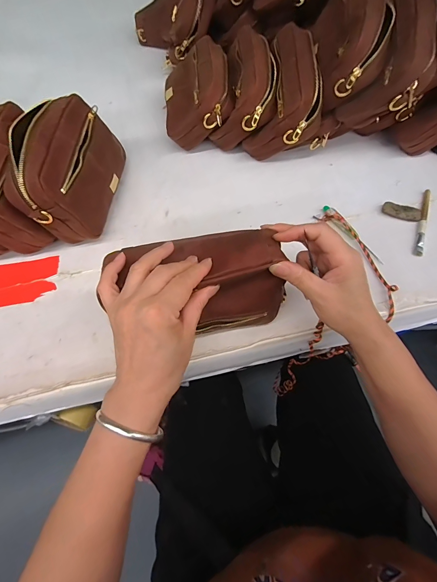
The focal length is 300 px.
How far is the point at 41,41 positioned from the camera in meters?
0.677

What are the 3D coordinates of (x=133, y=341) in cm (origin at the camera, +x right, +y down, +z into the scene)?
(-6.7, 3.9, 23.3)

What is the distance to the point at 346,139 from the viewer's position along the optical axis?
53.0 cm

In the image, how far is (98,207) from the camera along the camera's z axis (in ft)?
1.362

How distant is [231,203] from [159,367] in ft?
1.033

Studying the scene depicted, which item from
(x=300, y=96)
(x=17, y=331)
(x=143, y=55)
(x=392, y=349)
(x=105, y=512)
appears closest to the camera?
(x=105, y=512)

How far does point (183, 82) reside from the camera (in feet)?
1.662

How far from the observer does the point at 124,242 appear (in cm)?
43.4

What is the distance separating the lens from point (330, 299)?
0.283 m

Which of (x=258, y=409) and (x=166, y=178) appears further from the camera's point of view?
(x=258, y=409)

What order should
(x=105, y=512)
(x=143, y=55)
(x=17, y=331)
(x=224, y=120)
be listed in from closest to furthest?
1. (x=105, y=512)
2. (x=17, y=331)
3. (x=224, y=120)
4. (x=143, y=55)

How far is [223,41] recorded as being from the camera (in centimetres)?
58.7

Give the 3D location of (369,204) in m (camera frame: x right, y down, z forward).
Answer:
(0.238, -0.138, 0.468)

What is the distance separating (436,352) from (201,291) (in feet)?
4.160

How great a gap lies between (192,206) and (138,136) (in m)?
0.190

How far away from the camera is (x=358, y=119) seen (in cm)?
45.5

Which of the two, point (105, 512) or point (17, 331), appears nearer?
point (105, 512)

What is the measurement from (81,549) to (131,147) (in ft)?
1.757

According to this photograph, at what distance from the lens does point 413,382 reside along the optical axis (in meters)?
0.299

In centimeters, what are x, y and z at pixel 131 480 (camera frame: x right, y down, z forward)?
(-7.0, 15.1, 24.2)

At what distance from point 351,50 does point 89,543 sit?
609 mm

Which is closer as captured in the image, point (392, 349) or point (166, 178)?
point (392, 349)

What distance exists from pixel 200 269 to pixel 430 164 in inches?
19.17
